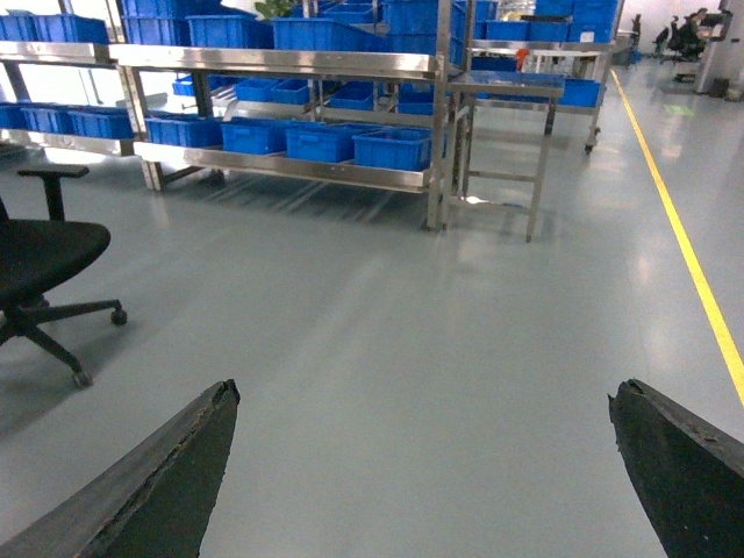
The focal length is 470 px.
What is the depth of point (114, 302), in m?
1.810
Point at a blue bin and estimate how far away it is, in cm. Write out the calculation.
Location: (393, 148)
Edge pixels: (355, 149), (431, 149)
Size in pixels = 431 − 355 = 76 px
True size ≈ 41.6 cm
Depth = focal length × true size ÷ size in pixels = 470 × 41.6 ÷ 76 = 257.3 cm
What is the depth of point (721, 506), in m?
0.073
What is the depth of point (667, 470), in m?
0.084
